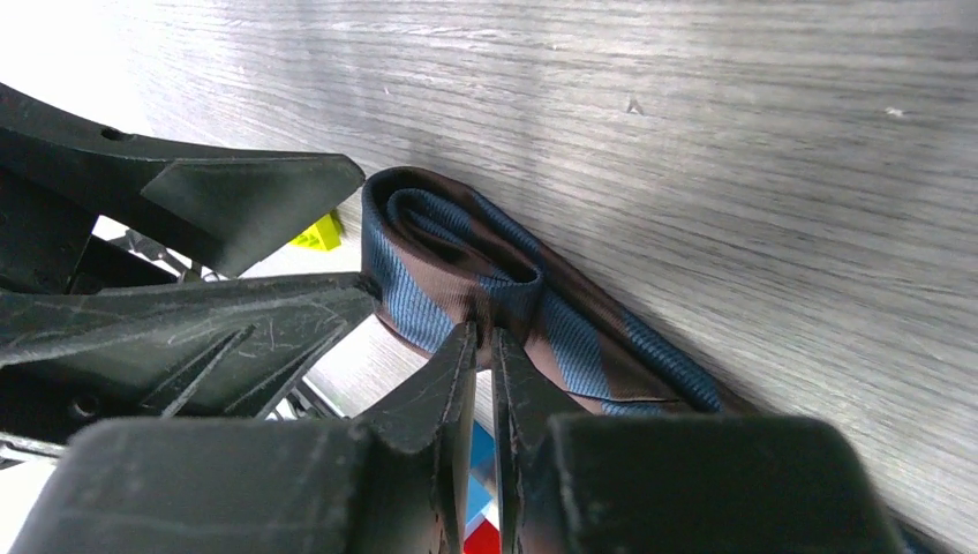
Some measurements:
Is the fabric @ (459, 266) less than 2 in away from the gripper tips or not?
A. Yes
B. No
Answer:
A
